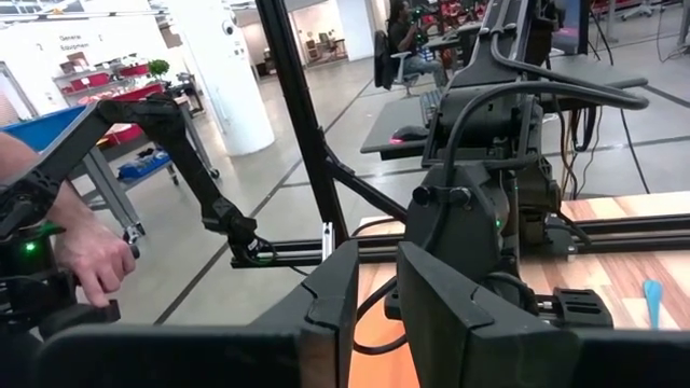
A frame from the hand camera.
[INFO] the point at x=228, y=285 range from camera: 2.23 m
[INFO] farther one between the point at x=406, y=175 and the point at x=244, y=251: The point at x=406, y=175
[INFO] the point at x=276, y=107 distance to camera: 5.47 m
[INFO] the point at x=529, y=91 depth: 0.25 m
